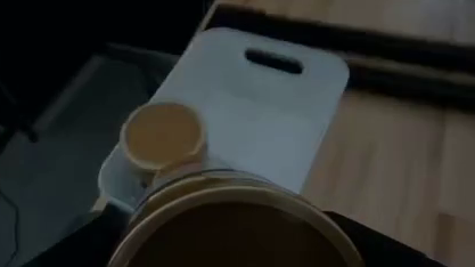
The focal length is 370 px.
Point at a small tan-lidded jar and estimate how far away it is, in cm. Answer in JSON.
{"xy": [162, 131], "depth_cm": 24.0}
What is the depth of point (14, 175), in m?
1.507
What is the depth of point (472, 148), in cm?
32.9
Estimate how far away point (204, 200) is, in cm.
7.8
